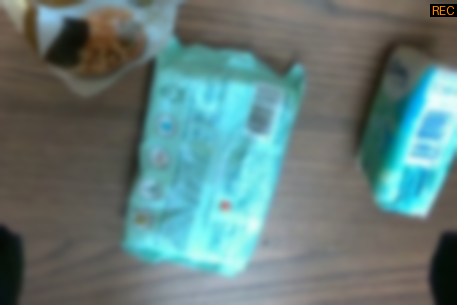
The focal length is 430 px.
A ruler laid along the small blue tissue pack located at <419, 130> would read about 7 cm.
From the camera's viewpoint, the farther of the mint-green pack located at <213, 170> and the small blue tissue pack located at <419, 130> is the mint-green pack.
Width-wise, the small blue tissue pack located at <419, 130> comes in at 5 cm.
